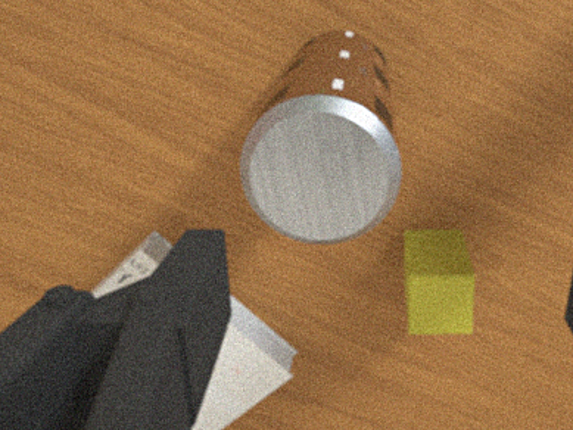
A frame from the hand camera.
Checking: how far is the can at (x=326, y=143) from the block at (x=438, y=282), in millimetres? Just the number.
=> 142
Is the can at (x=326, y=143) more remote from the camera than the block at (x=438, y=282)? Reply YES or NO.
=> NO
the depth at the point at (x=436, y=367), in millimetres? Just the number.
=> 382
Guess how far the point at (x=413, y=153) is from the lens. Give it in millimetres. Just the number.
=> 318
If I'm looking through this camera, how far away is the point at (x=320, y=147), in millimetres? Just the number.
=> 182
